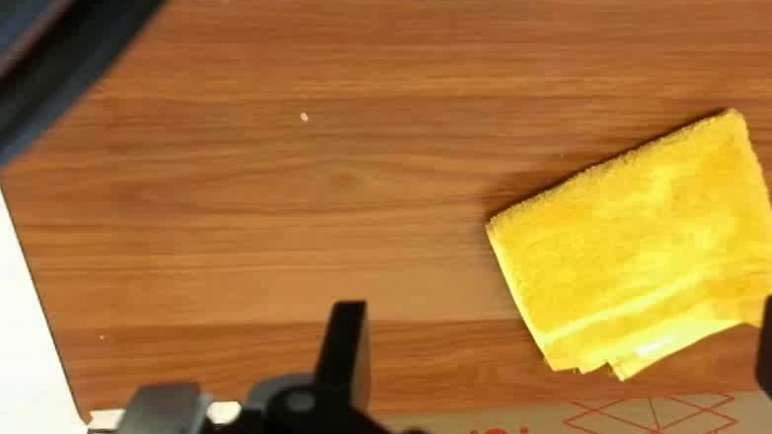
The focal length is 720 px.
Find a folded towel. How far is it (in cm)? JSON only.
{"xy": [649, 246], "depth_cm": 50.7}
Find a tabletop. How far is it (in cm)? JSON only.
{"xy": [226, 220], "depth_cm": 48.7}
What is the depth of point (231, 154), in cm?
45.9
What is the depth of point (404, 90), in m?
0.444
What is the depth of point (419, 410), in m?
0.602
